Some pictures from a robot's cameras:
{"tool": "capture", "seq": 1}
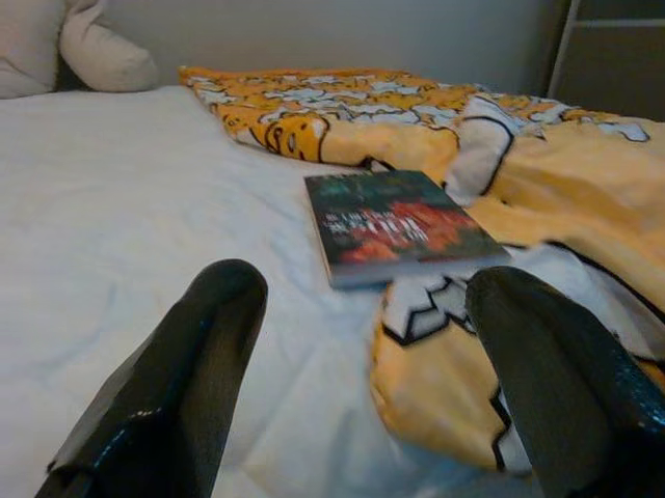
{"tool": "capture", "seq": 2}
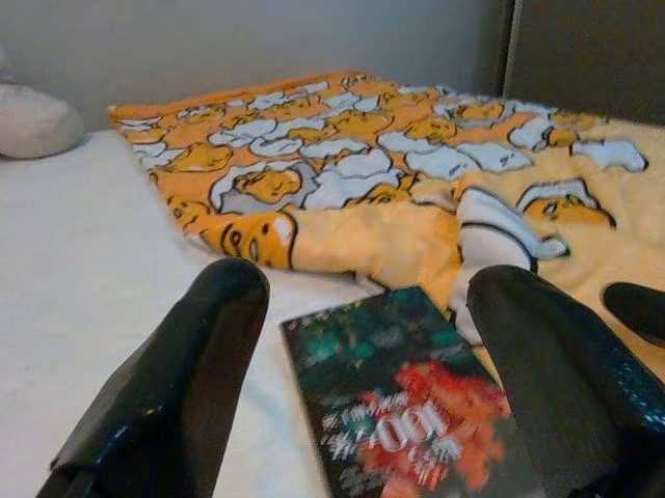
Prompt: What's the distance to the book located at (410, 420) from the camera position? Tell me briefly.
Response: Estimated at 289 millimeters.

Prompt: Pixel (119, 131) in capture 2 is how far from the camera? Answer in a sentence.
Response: It's 978 millimeters away.

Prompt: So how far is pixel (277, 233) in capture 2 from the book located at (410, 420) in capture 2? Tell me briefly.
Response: Approximately 249 millimeters.

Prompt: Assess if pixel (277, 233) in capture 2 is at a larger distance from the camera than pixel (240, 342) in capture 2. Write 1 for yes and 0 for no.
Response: 1

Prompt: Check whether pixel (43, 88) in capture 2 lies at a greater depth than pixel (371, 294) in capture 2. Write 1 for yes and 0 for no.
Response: 1

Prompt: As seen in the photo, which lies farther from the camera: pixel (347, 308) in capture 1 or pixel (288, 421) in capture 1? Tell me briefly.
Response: Farther: pixel (347, 308) in capture 1

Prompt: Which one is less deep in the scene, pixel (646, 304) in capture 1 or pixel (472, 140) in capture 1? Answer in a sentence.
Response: Pretty sure it's pixel (646, 304) in capture 1.

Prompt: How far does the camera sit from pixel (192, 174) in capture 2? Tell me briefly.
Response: About 701 millimeters from the camera.

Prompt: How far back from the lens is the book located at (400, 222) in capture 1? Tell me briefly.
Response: Somewhere near 375 millimeters.

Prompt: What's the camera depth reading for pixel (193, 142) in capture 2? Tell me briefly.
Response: Approximately 850 millimeters.

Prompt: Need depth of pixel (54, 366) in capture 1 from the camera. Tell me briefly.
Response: 241 millimeters, roughly.

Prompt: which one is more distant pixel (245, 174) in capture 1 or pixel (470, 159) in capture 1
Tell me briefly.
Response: Farther: pixel (245, 174) in capture 1

